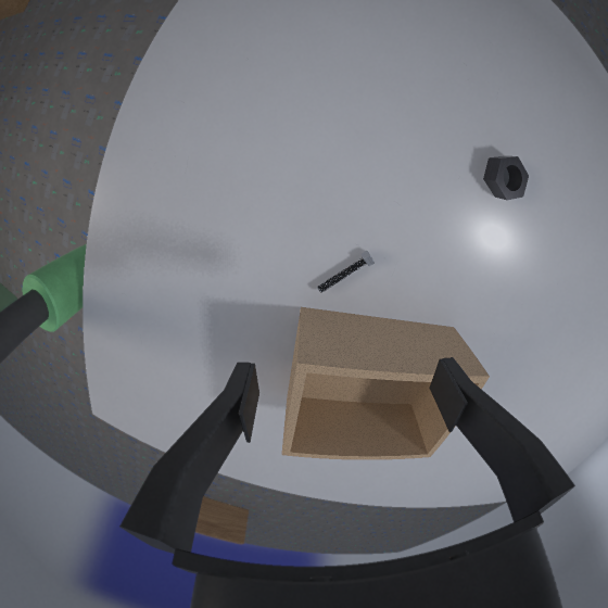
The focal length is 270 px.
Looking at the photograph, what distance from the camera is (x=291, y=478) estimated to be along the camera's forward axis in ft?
1.402

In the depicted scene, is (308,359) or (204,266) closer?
(308,359)

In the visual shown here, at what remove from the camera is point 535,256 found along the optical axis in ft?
0.729

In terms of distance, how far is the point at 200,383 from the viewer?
313mm

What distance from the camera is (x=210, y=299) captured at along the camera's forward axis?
257mm

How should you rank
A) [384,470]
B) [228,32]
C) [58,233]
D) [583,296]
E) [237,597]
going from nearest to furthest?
[237,597], [228,32], [583,296], [384,470], [58,233]

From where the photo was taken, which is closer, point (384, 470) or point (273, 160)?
point (273, 160)

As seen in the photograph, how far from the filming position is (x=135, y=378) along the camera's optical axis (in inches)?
12.51

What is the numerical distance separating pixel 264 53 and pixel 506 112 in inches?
8.84

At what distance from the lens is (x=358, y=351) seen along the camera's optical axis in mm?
207

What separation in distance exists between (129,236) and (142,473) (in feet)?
8.721

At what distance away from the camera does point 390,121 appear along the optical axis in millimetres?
177

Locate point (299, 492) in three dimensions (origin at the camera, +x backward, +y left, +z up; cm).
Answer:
(-46.1, 1.0, -38.7)

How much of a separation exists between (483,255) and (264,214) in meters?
0.216

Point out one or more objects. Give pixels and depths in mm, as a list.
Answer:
- bin (363, 403): 315 mm
- bolt (346, 271): 231 mm
- nut (514, 180): 181 mm

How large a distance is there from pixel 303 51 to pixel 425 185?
0.154m

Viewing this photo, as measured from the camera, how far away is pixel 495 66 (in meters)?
0.135

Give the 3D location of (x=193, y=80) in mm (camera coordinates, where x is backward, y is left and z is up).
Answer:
(-160, 93, 189)
